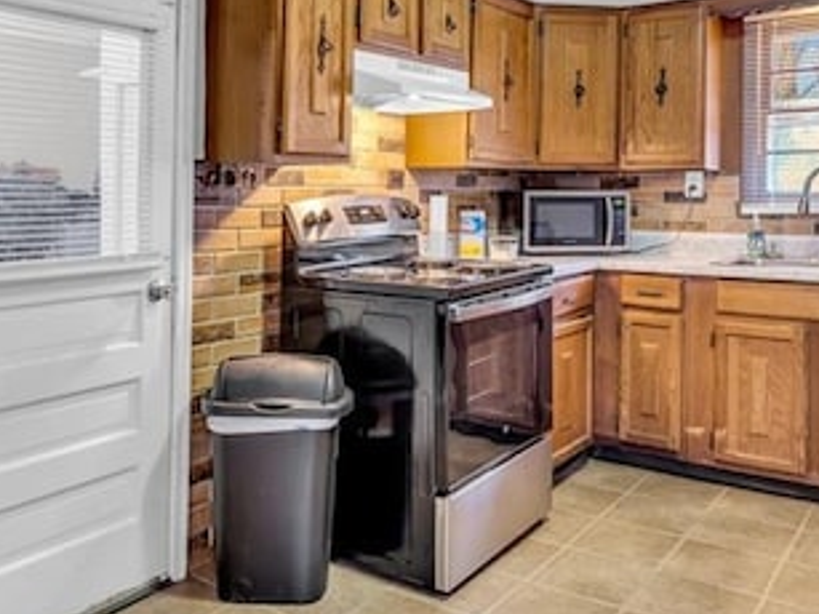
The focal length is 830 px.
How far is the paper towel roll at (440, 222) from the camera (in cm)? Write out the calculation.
Opposite edges: (438, 193), (438, 260)
Real span: about 31.1 cm
Apparent span = 260 - 193 = 67 px
Depth = focal length * real span / apparent span = 830 * 31.1 / 67 = 385.3 cm
